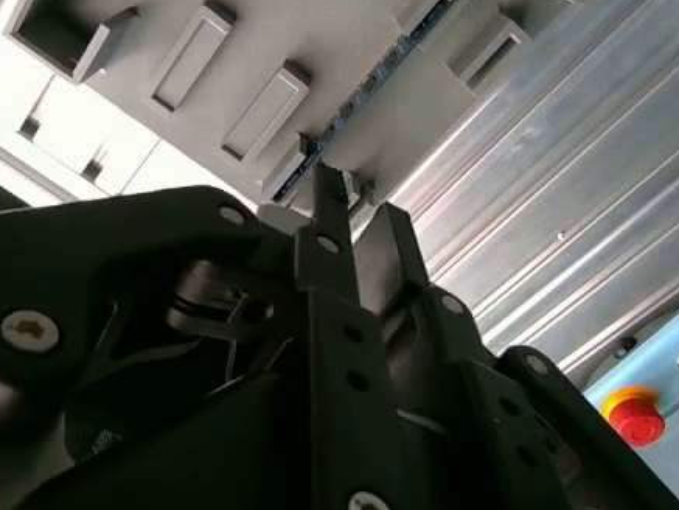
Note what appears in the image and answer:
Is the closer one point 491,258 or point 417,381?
point 417,381

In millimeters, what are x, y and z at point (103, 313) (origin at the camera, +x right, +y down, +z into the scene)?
(-35, 9, 89)

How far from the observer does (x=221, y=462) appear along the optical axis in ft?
0.23

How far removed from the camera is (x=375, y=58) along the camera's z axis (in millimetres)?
311

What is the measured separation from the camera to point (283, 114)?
12.37 inches

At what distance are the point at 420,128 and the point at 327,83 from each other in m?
0.06

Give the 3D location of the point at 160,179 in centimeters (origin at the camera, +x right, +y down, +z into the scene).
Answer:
(-10.3, -4.3, 35.0)

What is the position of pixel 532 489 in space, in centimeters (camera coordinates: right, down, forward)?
(2.6, 3.1, 8.2)

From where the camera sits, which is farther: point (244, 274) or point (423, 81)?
point (423, 81)

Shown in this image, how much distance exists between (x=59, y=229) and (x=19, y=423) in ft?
0.10

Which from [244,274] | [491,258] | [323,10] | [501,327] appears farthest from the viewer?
[501,327]

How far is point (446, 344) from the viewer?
115 mm

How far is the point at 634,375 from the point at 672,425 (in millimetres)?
62

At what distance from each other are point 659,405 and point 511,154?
18.5 centimetres

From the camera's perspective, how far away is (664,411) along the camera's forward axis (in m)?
0.39

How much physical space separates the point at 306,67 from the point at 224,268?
225 millimetres

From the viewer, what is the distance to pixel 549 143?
0.34 m

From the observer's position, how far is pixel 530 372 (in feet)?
0.40

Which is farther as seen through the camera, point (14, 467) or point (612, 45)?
point (612, 45)

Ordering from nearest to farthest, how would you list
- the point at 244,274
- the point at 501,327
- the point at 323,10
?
the point at 244,274, the point at 323,10, the point at 501,327

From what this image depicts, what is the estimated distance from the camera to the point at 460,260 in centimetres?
38.0

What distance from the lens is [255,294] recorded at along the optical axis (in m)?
0.11

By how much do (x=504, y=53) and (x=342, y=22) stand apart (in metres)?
0.08
